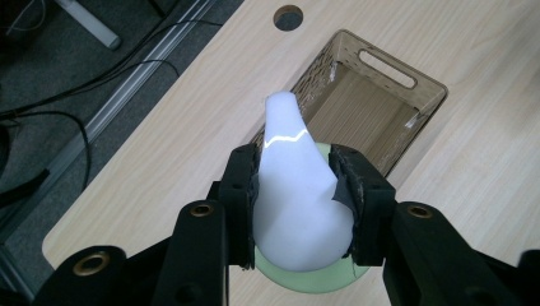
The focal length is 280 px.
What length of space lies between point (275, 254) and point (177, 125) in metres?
0.396

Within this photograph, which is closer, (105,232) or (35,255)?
(105,232)

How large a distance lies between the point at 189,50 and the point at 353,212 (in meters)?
1.248

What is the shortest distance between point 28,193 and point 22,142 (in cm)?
25.0

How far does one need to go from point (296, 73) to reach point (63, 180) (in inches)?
48.00

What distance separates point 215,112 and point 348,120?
0.205 meters

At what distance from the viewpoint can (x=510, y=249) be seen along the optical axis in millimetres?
342

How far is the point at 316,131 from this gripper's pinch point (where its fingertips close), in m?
0.303

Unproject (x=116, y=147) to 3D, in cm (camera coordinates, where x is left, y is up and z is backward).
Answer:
(64.7, 2.2, -116.8)

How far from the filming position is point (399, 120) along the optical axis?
0.393 metres

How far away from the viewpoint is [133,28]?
1.244 m

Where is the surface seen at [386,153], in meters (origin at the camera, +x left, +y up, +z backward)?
(-0.166, -0.002, -0.387)

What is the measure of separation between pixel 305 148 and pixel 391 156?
11.76 inches

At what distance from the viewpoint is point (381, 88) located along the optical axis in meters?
0.404

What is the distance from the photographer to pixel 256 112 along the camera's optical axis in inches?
16.94

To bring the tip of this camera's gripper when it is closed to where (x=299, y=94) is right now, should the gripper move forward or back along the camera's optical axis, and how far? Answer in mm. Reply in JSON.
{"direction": "forward", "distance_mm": 274}

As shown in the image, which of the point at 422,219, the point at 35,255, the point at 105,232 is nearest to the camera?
the point at 422,219

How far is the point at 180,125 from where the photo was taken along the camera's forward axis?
0.447m

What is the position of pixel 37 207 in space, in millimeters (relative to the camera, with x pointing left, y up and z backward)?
(995, -236, -1177)

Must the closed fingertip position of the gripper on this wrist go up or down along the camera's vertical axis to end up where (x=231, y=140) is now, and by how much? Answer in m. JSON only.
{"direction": "up", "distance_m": 0.025}

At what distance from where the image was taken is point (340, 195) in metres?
0.091

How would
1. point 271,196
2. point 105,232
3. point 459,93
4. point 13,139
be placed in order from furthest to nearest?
point 13,139
point 105,232
point 459,93
point 271,196

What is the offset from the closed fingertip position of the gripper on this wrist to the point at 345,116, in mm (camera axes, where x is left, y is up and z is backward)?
(-103, 59, -293)

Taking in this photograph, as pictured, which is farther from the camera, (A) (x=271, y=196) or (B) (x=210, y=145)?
(B) (x=210, y=145)

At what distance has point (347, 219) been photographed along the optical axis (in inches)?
3.46

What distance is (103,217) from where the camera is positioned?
0.439 metres

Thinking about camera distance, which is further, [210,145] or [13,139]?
[13,139]
